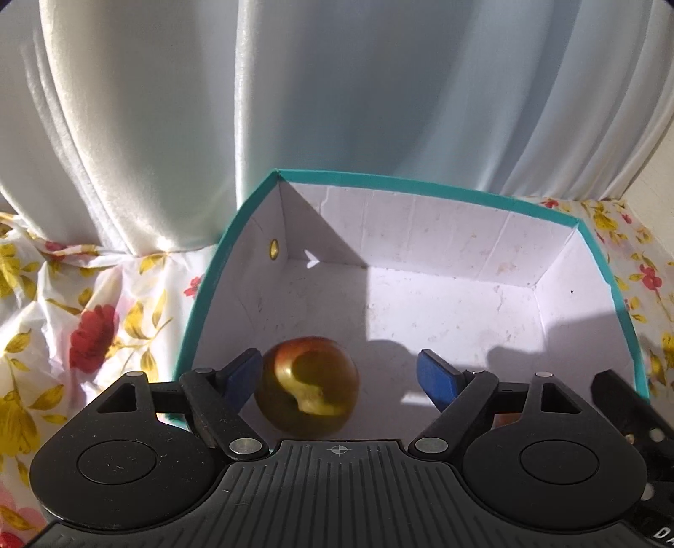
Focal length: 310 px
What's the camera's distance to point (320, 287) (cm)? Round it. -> 30
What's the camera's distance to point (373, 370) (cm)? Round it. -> 25
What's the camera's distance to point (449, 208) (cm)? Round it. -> 25
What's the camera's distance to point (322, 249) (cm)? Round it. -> 31
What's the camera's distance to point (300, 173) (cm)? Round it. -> 24
